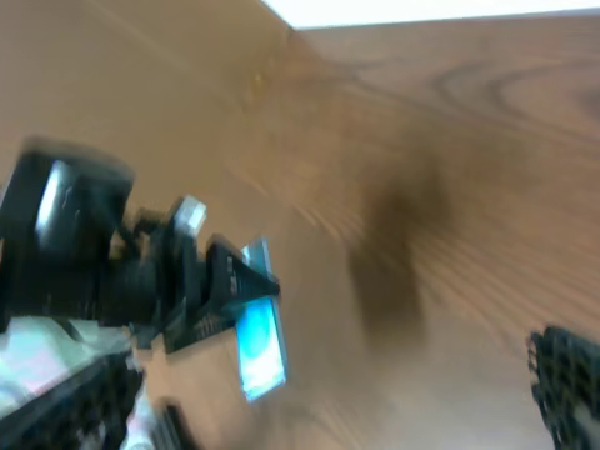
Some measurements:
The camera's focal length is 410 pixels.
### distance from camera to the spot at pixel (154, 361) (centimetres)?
80.0 centimetres

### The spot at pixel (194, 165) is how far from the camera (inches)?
37.0 inches

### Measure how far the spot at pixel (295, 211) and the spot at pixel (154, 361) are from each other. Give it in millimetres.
426 millimetres

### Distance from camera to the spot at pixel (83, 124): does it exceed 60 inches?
no

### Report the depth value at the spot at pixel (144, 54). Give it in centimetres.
81.2 centimetres

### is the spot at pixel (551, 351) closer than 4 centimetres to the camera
no

